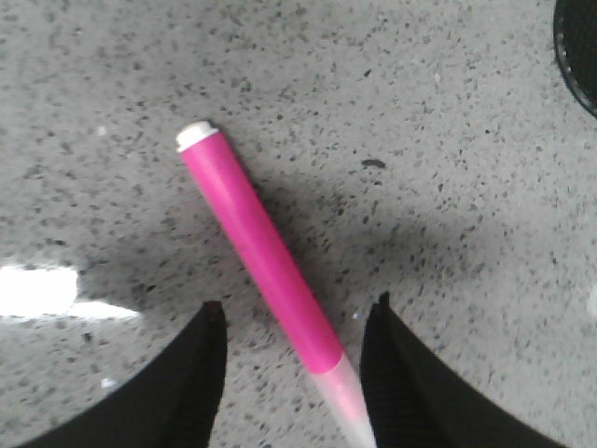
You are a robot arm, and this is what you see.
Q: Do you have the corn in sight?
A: No
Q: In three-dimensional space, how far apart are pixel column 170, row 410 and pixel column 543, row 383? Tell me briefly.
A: Around 7.3 in.
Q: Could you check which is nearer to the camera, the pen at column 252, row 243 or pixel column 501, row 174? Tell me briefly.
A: Should be the pen at column 252, row 243.
